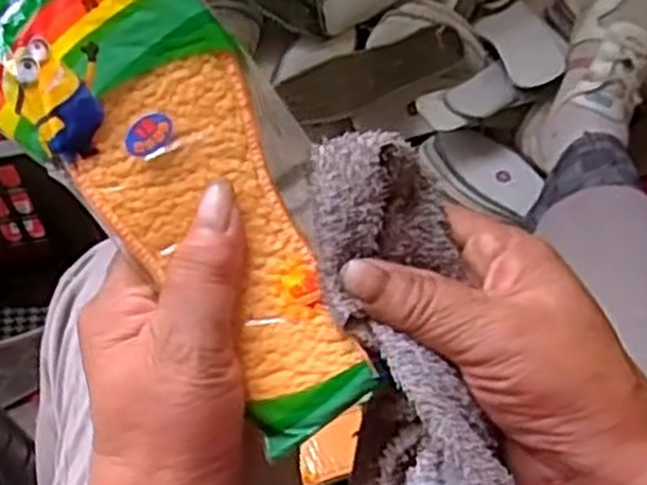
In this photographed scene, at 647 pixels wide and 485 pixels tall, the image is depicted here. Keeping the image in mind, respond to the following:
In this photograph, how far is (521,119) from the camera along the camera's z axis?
3.272 feet

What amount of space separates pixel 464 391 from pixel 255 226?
0.090m

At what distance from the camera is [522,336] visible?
0.894 ft

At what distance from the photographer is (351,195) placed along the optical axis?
0.287 meters

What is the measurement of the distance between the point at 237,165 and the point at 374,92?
0.662m

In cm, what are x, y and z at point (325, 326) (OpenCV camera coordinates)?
(0.0, 2.9, 29.0)

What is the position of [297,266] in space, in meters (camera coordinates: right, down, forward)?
(-0.010, 0.009, 0.294)

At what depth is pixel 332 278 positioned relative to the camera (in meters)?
0.288

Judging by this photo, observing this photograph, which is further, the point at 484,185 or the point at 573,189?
the point at 484,185

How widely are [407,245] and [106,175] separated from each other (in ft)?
0.347

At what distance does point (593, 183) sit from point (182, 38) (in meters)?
0.613

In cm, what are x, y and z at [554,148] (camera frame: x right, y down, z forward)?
(23.6, -9.6, 93.0)

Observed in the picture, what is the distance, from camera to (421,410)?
275mm

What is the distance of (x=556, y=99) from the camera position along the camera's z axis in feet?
3.029

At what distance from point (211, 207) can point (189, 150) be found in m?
0.022

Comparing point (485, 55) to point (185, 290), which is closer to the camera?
point (185, 290)

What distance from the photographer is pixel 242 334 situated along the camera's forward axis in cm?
29.0

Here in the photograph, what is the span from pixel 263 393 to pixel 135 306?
0.054m

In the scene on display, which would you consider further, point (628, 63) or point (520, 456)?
point (628, 63)

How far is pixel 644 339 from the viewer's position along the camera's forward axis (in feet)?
2.067

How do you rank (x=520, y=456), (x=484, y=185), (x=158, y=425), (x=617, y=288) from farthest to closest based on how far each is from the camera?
(x=484, y=185) > (x=617, y=288) > (x=520, y=456) > (x=158, y=425)

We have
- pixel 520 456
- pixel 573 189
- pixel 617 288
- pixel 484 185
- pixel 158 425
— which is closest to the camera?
pixel 158 425

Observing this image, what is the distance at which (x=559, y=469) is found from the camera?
0.286 meters
